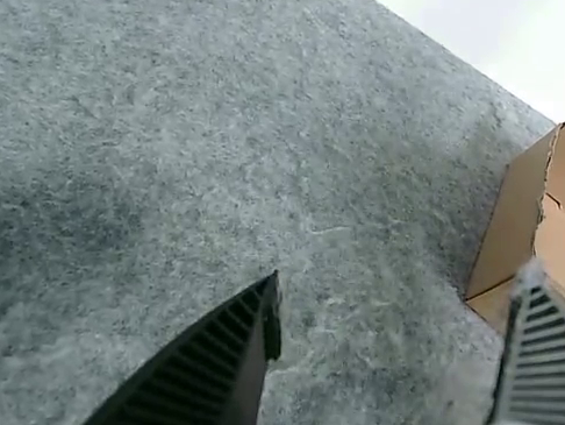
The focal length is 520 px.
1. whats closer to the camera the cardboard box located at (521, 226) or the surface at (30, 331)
the surface at (30, 331)
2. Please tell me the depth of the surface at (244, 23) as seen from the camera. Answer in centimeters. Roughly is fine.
34cm
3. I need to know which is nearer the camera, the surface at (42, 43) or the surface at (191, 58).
the surface at (42, 43)
